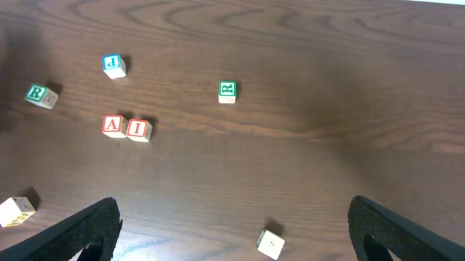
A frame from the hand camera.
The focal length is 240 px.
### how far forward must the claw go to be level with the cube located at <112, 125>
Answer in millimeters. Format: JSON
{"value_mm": 284}

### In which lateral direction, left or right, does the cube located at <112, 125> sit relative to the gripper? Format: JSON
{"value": "left"}

